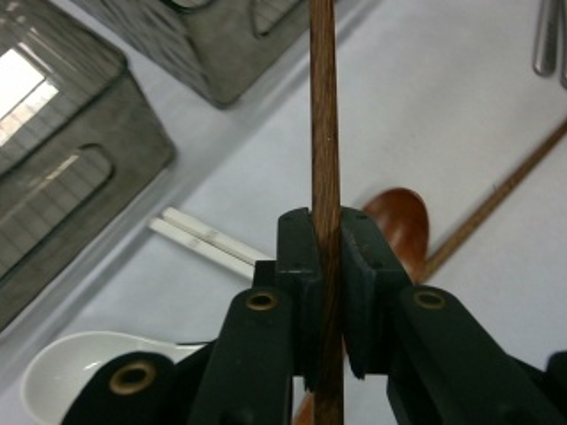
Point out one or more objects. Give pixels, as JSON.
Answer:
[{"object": "white ceramic spoon", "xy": [89, 369]}, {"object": "thin brown wooden chopstick", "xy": [323, 133]}]

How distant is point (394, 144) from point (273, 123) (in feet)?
0.238

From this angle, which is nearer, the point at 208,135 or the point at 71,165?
the point at 71,165

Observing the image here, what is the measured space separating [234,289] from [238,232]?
31 millimetres

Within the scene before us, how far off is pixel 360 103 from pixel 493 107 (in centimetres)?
8.0

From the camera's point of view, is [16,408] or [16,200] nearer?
[16,200]

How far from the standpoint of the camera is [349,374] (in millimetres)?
184

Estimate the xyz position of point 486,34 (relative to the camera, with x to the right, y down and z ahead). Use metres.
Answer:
(0.132, -0.116, 0.246)

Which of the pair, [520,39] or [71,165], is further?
[520,39]

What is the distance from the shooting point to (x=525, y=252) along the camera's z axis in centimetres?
19.9

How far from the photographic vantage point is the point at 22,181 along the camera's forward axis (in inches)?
5.89

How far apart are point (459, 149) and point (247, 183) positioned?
0.408 feet

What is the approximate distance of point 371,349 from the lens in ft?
0.248

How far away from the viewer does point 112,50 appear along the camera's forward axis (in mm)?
160

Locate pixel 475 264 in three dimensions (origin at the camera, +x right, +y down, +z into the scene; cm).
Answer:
(10.1, 2.7, 19.9)

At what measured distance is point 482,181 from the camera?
0.700ft

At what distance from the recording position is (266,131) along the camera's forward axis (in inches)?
9.09

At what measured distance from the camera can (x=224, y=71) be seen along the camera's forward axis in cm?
20.7
